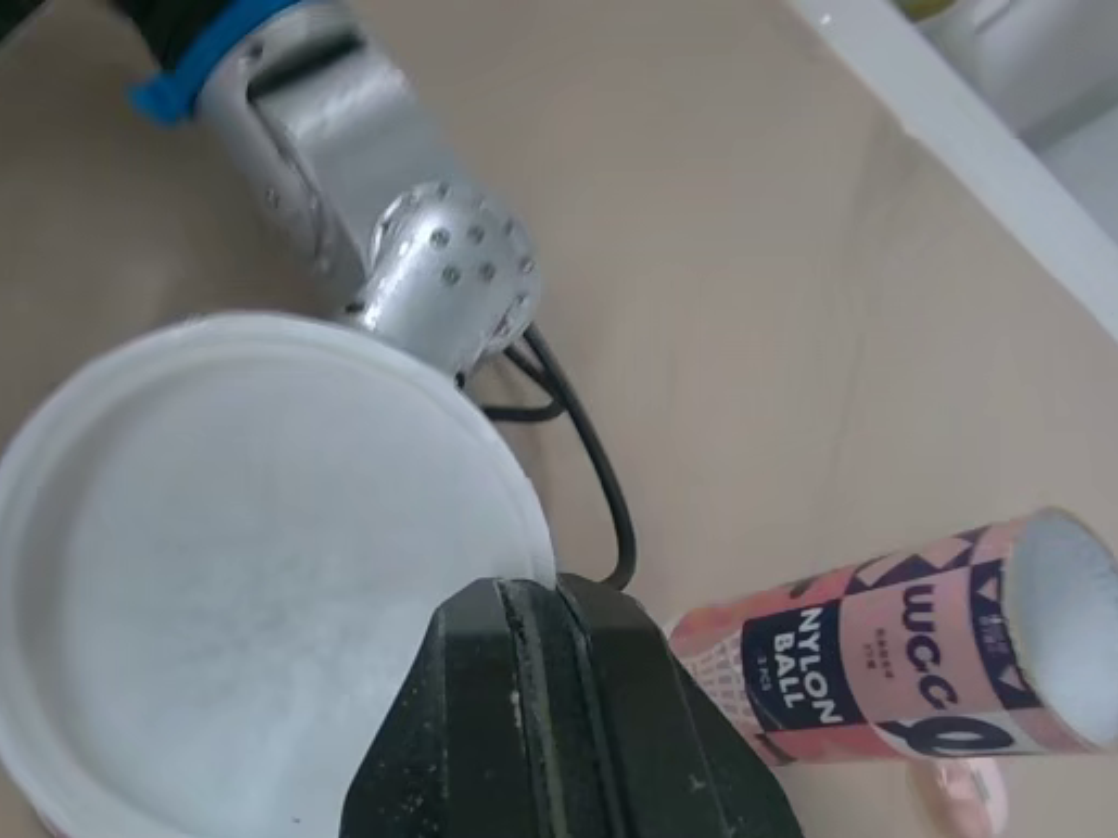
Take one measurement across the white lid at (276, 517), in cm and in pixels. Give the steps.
Actual span ~ 6.7 cm
Endpoints: (60, 828), (394, 349)
Span in the image = sqrt((394 - 60)**2 + (828 - 349)**2) = 584 px
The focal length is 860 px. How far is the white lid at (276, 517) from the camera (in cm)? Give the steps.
Distance = focal length * actual span / span in the image = 860 * 6.7 / 584 = 9.9 cm
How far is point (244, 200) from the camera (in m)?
0.296
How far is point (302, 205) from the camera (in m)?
0.249
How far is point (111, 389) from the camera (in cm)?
10.1
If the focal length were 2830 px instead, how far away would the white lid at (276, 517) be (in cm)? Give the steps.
Distance = focal length * actual span / span in the image = 2830 * 6.7 / 584 = 32.5 cm
